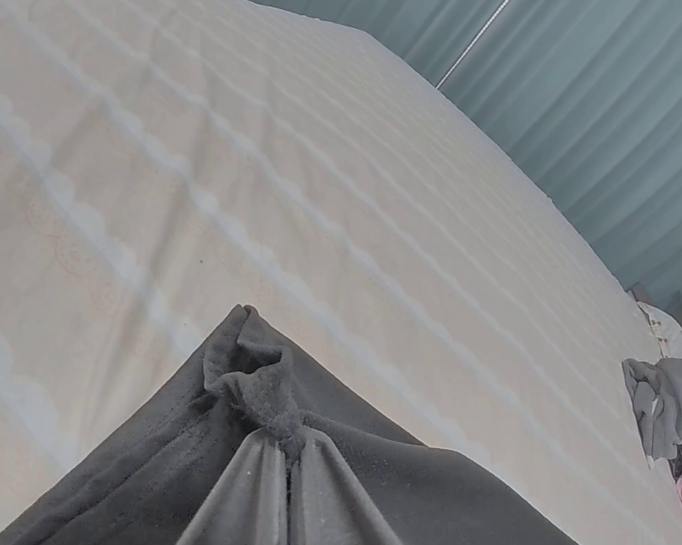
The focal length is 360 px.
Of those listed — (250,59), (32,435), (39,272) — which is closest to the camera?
(32,435)

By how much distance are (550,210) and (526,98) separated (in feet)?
2.02

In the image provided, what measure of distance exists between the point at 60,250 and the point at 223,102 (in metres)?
0.22

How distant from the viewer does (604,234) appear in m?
1.44

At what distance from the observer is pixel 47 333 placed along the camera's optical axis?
12.0cm

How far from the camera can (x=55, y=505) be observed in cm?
8.3

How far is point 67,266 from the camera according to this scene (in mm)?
140

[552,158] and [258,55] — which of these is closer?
[258,55]

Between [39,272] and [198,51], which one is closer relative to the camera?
[39,272]

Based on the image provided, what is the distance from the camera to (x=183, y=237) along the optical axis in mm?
192

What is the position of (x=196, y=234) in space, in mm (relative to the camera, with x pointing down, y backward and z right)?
(-22, -199, -85)

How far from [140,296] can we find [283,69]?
1.313 ft

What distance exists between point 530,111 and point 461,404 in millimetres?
1485

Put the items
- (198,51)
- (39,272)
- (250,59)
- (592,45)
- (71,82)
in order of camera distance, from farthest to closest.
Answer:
1. (592,45)
2. (250,59)
3. (198,51)
4. (71,82)
5. (39,272)

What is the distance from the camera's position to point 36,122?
0.16m

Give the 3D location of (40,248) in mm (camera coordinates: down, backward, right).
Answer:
(-10, -134, -143)

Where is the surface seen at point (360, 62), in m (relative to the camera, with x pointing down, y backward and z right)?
(-0.471, -0.732, 0.054)

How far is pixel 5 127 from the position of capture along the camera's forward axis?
14.7cm

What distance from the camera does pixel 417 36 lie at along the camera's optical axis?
1338 millimetres

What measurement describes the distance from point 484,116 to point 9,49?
1.58 m

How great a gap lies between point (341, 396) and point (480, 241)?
34.9 centimetres

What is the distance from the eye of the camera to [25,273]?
12.4 cm

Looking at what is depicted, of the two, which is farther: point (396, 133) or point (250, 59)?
point (396, 133)
